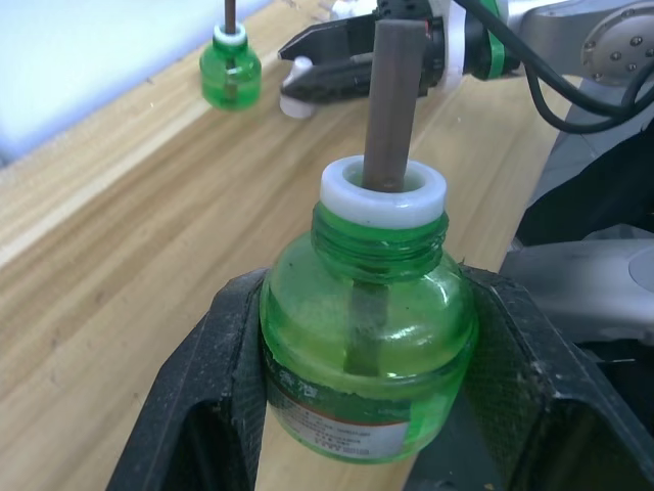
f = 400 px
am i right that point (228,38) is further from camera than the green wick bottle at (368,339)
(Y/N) Y.
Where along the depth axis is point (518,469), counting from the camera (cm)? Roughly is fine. Roughly 6cm.
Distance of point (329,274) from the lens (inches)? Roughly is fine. Roughly 3in.
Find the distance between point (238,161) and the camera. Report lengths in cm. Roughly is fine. Roughly 29cm.
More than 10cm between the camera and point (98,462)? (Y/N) Y.
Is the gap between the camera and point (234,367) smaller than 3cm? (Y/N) N.
